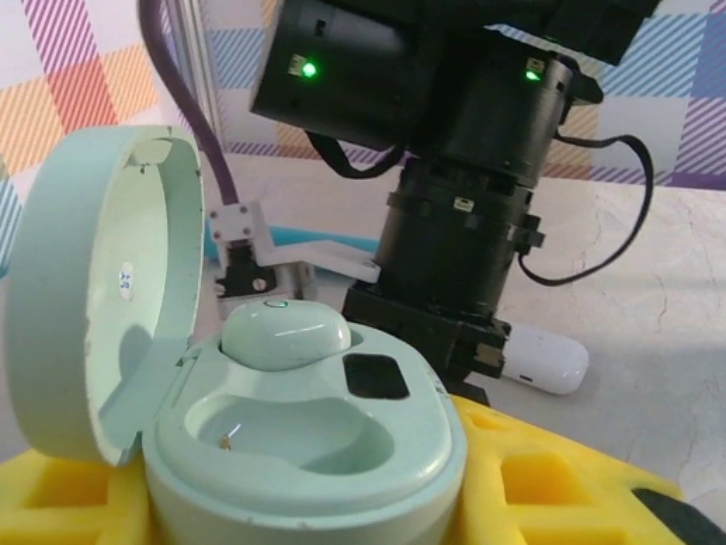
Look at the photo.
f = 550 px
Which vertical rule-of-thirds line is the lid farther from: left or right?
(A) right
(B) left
A
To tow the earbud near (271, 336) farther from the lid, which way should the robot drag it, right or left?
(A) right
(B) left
A
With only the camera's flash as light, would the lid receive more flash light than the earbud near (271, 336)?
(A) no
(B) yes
B
